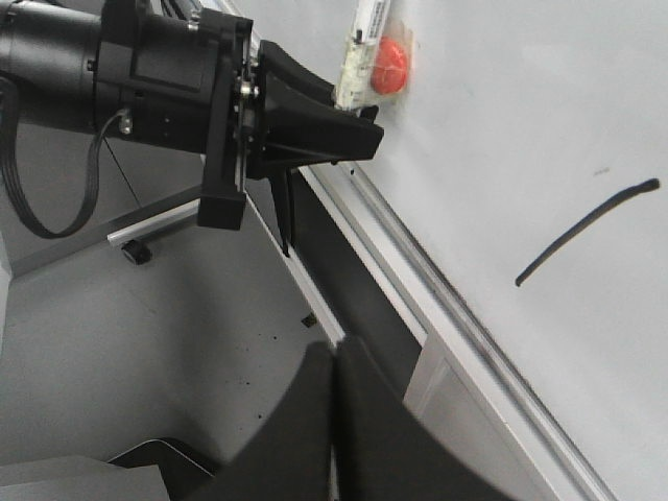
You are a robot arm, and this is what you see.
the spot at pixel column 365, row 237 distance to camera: 409 millimeters
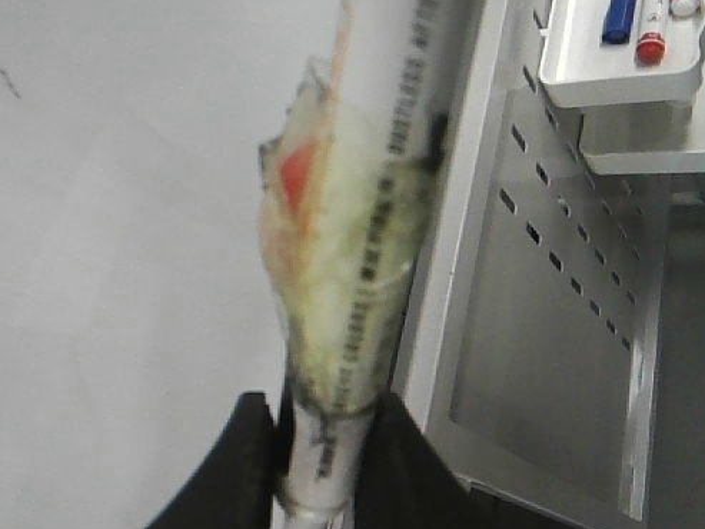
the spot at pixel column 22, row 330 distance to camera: 155 millimeters
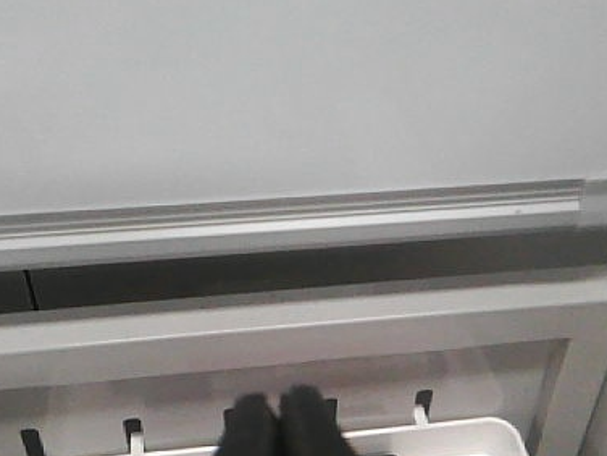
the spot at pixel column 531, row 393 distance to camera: 332 millimeters
